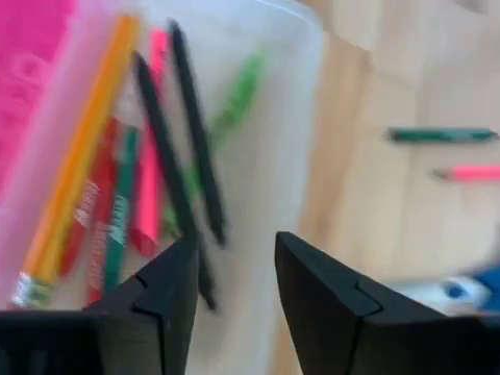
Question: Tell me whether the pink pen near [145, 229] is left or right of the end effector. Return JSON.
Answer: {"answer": "left"}

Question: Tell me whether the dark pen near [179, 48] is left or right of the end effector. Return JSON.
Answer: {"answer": "left"}

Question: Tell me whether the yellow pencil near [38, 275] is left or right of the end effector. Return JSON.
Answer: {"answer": "left"}

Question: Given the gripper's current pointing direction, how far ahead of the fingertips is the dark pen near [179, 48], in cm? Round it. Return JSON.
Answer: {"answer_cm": 13}

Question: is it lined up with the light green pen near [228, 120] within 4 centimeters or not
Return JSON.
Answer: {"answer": true}

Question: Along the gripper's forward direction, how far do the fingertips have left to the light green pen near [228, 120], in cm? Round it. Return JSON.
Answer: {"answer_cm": 11}

